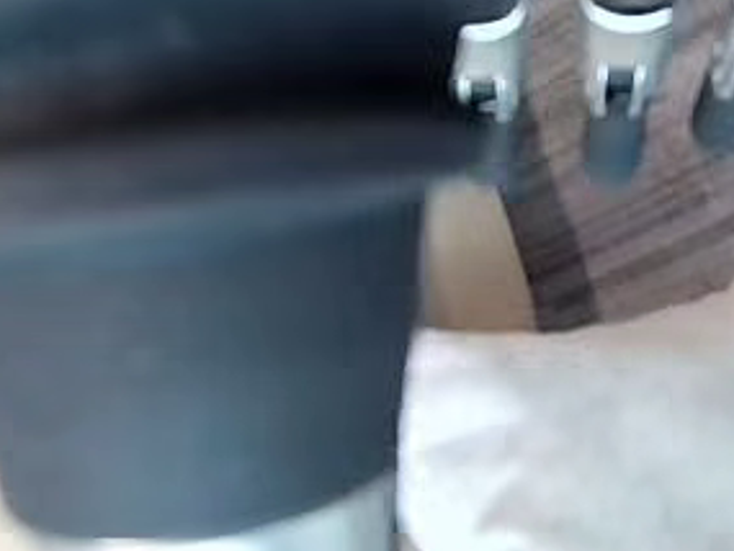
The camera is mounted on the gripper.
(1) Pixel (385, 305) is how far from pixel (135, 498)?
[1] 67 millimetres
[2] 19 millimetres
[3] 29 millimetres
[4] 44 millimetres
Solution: 3
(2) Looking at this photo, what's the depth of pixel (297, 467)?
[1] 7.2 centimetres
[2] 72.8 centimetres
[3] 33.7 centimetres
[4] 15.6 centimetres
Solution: 1
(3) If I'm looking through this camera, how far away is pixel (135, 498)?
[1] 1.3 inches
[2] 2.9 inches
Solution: 2
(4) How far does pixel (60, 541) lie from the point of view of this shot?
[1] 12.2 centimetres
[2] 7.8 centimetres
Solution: 2
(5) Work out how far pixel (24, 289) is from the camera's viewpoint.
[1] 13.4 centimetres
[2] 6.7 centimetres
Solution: 2
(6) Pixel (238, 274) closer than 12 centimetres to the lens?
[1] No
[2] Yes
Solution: 2
